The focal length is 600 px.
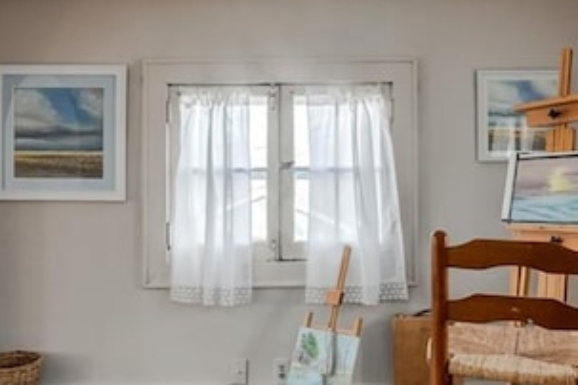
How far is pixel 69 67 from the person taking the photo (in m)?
3.36

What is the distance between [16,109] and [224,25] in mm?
1271

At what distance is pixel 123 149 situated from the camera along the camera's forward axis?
3362mm

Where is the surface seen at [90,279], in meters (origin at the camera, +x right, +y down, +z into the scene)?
(-1.13, 0.49, 3.41)

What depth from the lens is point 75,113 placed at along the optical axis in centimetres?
337

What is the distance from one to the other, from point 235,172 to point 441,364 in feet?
5.62

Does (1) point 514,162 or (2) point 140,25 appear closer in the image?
(1) point 514,162

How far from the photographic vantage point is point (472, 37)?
11.0 ft

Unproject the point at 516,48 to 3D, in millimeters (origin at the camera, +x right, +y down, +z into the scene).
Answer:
(1279, -814, 3351)

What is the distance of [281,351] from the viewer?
3.38m

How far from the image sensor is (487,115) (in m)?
3.35

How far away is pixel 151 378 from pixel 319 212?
1.34 meters

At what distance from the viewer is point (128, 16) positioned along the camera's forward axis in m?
3.37

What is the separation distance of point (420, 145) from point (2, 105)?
238cm

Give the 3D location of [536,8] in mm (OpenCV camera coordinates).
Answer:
(1396, -1039, 3345)

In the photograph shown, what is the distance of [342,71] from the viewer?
3.33 m

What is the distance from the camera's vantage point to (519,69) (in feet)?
11.0

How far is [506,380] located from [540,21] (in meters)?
2.25

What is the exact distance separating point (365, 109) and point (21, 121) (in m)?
1.94

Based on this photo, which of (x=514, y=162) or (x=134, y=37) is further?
(x=134, y=37)

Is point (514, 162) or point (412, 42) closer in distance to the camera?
point (514, 162)
